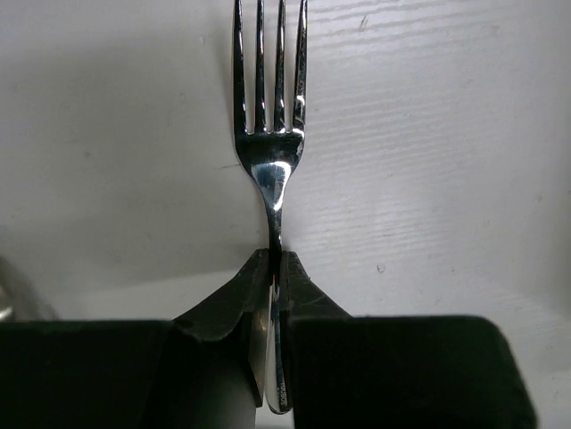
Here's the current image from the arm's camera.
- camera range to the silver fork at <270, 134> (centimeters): 12.7
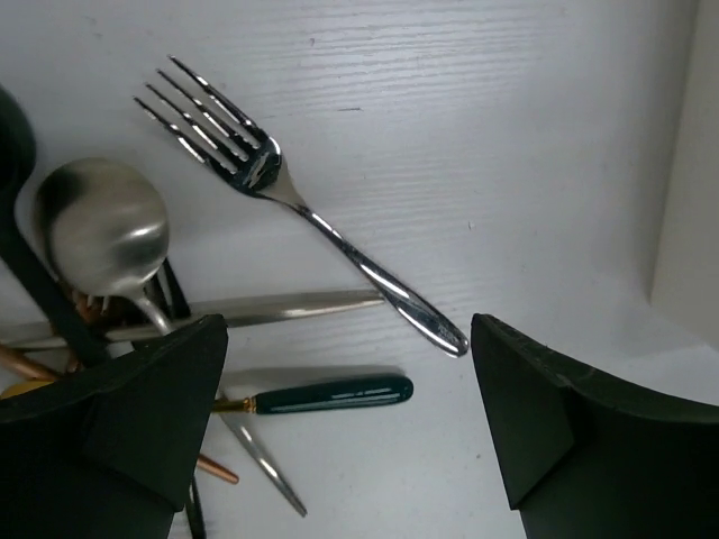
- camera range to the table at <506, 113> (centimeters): 20.5
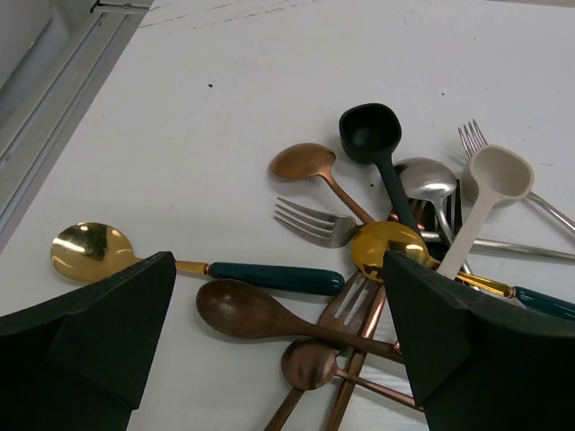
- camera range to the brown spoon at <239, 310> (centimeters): 20.0
